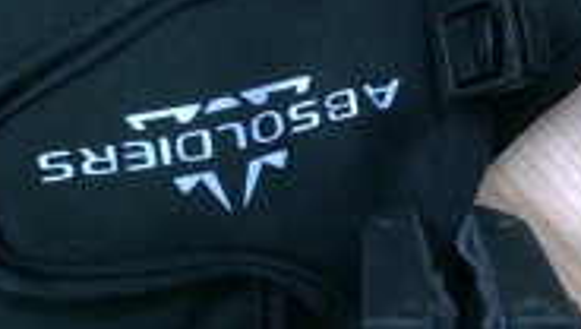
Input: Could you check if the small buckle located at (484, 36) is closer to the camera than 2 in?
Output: no
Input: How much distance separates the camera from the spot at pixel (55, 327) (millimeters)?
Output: 91 mm
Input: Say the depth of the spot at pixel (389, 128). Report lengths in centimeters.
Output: 9.0 cm
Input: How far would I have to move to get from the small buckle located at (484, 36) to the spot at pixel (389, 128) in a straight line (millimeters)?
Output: 17 mm
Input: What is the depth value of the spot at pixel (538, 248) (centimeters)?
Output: 8.1 cm
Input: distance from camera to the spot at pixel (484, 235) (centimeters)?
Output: 8.5 cm
